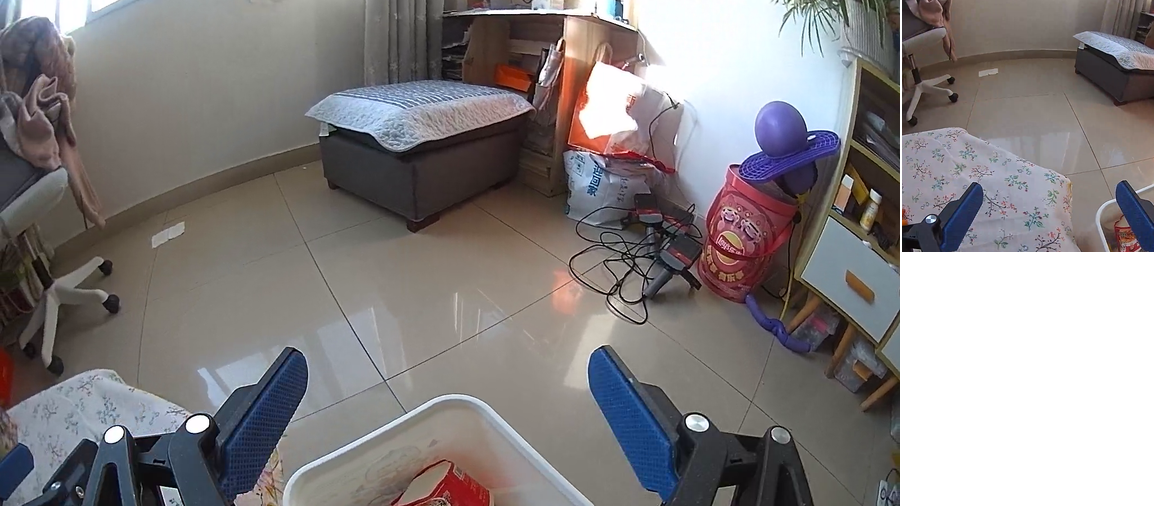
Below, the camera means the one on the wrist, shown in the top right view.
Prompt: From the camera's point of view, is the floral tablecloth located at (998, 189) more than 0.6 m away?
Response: No

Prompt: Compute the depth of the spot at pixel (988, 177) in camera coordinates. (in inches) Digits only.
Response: 12.7

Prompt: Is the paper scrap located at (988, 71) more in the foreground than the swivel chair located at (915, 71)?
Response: No

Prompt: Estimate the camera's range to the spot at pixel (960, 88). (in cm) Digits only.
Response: 117.1

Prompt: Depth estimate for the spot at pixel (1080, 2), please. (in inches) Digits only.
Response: 47.9

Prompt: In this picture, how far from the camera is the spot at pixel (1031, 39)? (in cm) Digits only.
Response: 147.8

